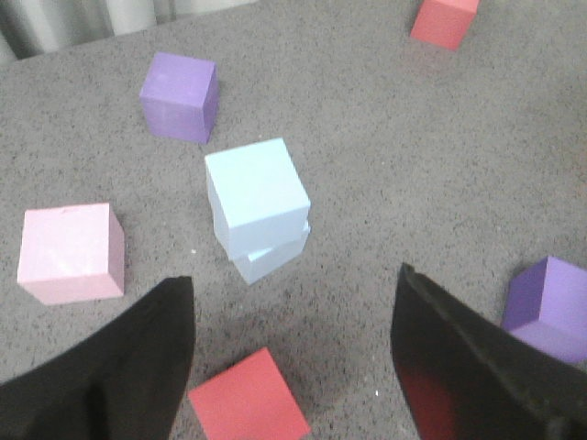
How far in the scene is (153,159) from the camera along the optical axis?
0.456 metres

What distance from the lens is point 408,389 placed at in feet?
0.343

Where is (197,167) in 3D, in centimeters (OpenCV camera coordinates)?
(-9.8, -3.3, 45.8)

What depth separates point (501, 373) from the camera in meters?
0.070

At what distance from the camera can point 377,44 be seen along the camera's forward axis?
0.578m

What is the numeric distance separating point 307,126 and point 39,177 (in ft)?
0.896

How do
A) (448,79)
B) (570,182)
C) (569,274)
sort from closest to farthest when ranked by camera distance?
(569,274) < (570,182) < (448,79)

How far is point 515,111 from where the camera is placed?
1.789 feet

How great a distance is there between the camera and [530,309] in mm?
370

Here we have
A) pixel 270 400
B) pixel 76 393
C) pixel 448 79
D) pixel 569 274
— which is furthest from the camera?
pixel 448 79

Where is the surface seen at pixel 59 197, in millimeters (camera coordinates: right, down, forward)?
(-220, -2, 424)

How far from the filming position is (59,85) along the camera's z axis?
48.8 centimetres

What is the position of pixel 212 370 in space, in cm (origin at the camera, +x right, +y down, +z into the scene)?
(-6.6, 13.8, 36.5)

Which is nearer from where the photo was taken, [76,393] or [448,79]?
[76,393]

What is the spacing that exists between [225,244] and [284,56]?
292mm

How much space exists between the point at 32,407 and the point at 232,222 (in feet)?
0.774

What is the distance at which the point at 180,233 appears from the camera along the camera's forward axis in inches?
16.53

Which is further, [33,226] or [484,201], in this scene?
[484,201]

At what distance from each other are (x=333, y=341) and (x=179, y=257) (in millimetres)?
156

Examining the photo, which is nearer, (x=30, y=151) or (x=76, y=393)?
(x=76, y=393)

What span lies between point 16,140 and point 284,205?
1.020 feet

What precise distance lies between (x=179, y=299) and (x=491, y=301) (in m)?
0.384

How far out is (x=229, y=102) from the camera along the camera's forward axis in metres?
0.505
